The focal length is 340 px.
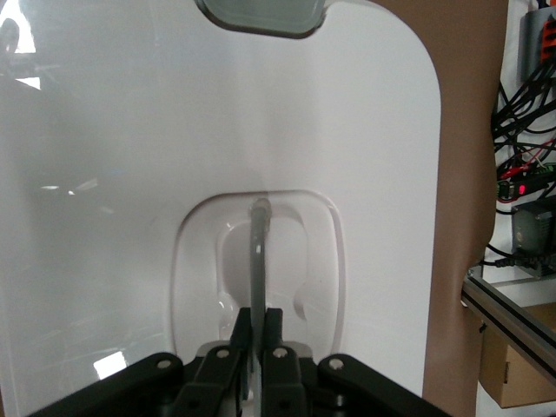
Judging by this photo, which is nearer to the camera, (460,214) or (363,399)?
(363,399)

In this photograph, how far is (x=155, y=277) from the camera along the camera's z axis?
0.185 m

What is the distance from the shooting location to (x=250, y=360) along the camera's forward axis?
0.458 feet

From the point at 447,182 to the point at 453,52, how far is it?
0.640ft

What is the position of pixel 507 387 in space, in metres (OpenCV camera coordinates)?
(0.442, 0.340, 0.650)

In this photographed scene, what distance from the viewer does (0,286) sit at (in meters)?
0.171

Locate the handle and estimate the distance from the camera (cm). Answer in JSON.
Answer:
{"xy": [258, 261], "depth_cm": 16.7}

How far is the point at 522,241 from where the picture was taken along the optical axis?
1.940 feet

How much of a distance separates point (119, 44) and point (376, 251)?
0.590ft

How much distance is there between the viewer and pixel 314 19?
0.594 ft

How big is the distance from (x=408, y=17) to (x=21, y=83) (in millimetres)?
480

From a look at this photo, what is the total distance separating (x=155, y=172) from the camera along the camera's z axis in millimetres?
176

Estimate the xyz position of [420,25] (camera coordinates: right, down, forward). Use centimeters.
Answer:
(19.7, -26.3, 46.9)

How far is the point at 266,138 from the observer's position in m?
0.183

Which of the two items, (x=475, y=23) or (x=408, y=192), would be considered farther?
(x=475, y=23)

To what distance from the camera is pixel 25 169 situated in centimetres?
16.2

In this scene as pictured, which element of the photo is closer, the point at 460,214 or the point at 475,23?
the point at 475,23

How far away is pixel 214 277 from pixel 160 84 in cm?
10.6
